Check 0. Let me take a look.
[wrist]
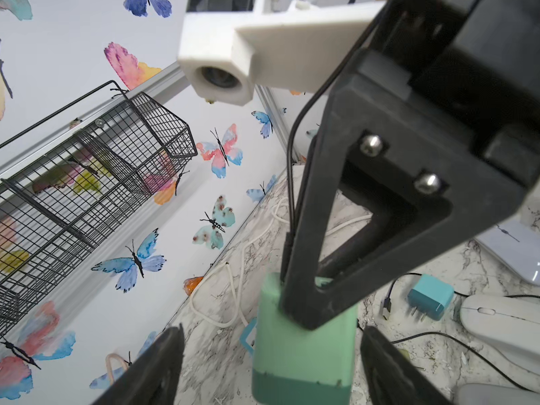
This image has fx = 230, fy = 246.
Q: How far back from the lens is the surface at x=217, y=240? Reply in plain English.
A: The camera is 65.6 centimetres from the surface at x=217, y=240.
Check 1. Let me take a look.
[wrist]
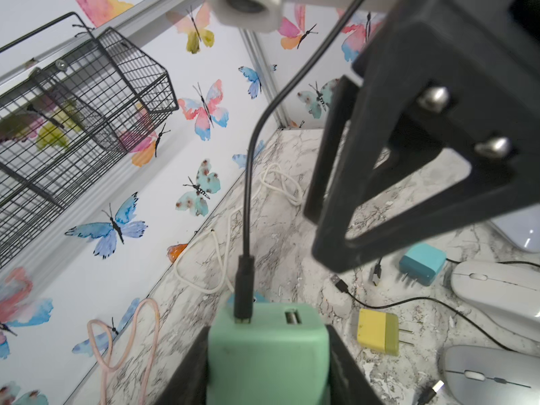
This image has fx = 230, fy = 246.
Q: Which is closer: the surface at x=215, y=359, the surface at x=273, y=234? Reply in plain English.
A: That would be the surface at x=215, y=359.
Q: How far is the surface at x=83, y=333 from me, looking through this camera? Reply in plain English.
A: Its depth is about 44.7 centimetres.
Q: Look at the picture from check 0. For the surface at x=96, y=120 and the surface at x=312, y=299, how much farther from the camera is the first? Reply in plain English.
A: Just about 32.3 centimetres.
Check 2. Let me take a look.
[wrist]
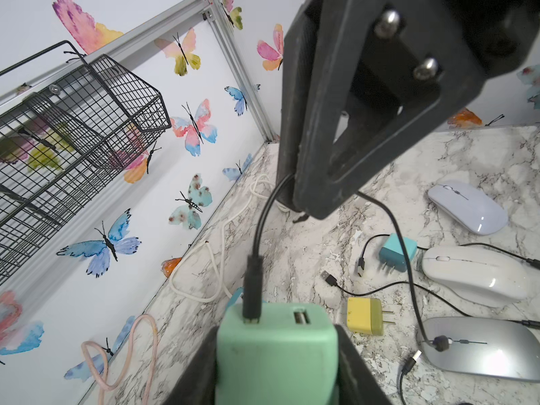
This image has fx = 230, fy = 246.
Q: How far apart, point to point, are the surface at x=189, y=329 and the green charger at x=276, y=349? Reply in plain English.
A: Straight line: 43.5 centimetres.
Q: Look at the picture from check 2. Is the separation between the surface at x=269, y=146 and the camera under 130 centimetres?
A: yep
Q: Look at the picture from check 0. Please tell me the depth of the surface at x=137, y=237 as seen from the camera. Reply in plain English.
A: Roughly 50.4 centimetres.
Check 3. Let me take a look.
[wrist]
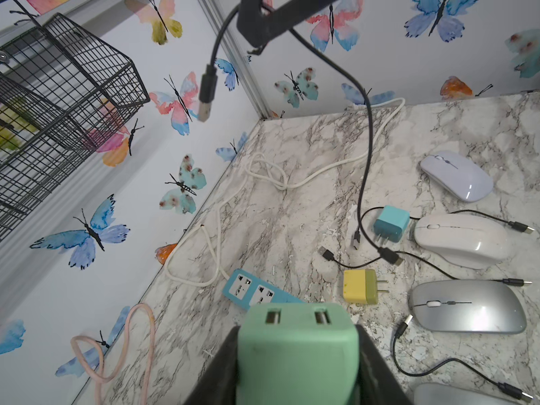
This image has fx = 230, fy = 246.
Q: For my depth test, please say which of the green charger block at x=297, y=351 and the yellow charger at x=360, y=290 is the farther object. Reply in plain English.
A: It would be the yellow charger.
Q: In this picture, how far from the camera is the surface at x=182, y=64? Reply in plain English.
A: That's 58.8 centimetres.
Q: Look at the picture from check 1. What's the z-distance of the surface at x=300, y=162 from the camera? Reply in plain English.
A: It's about 59.8 centimetres away.
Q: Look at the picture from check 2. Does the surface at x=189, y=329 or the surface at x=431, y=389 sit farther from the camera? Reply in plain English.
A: The surface at x=189, y=329, it's more distant.
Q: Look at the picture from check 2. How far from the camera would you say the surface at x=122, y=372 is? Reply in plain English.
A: The depth is 40.8 centimetres.
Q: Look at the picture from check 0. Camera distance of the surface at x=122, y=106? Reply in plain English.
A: About 43.2 centimetres from the camera.
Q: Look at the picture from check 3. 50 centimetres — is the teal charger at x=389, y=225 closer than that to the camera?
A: yep
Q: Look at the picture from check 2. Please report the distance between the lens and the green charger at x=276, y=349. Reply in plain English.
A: The camera is 7.0 centimetres from the green charger at x=276, y=349.
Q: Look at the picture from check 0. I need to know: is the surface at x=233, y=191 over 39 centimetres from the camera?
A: yep
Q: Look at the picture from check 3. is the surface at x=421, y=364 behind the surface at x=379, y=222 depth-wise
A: nope
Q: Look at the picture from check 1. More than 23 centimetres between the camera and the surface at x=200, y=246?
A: yep
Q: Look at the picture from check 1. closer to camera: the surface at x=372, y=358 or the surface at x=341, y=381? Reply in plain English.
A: The surface at x=341, y=381 sits closer.
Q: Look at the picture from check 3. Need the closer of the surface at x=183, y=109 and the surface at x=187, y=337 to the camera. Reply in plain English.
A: That would be the surface at x=187, y=337.
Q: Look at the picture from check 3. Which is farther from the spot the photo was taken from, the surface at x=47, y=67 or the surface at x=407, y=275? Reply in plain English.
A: The surface at x=47, y=67 is farther.
